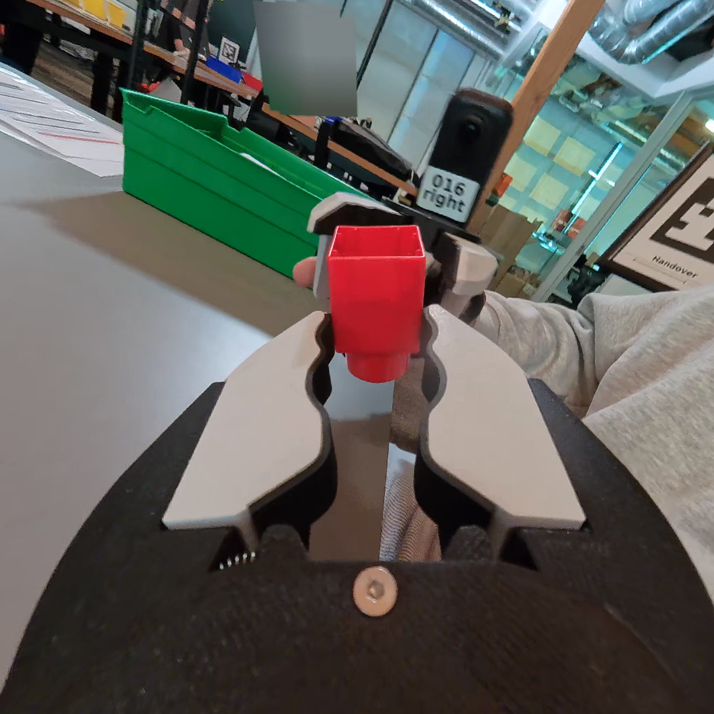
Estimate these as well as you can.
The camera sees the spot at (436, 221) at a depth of 22.8 centimetres.
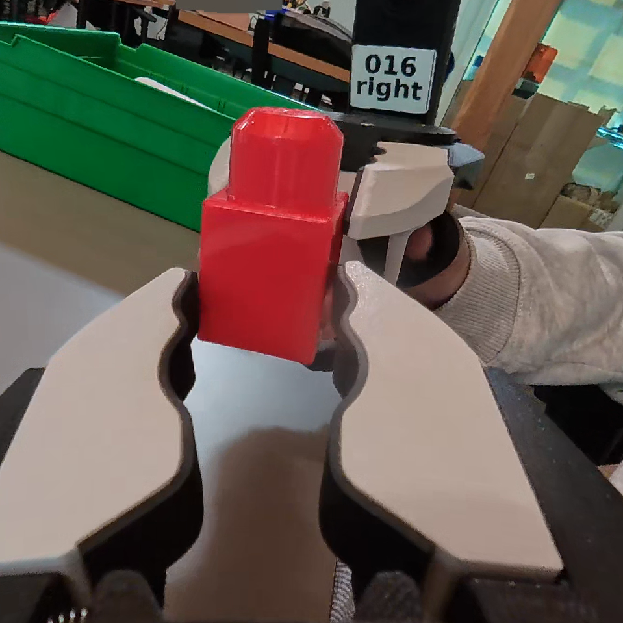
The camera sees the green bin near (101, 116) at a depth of 40.5 centimetres.
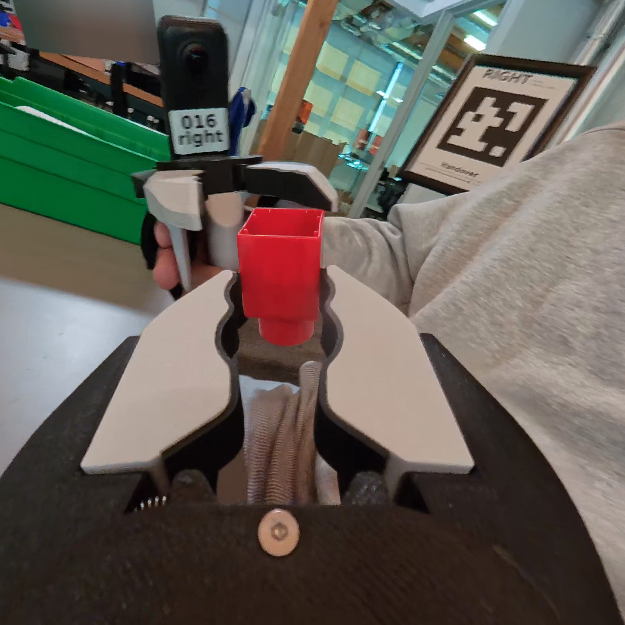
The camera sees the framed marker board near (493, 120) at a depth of 74.6 centimetres.
